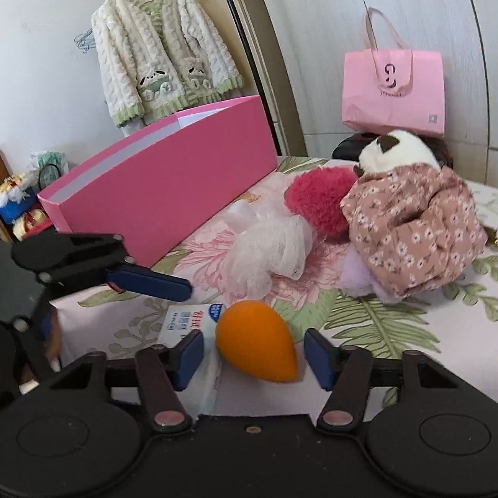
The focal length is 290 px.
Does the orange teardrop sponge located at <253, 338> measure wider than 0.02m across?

yes

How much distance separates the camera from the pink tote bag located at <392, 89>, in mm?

611mm

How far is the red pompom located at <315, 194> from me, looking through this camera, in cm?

20.8cm

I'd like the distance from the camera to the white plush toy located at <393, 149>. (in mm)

206mm

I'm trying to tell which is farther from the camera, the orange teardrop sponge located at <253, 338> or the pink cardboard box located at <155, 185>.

the pink cardboard box

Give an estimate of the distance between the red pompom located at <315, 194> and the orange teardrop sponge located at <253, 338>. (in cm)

12.1cm

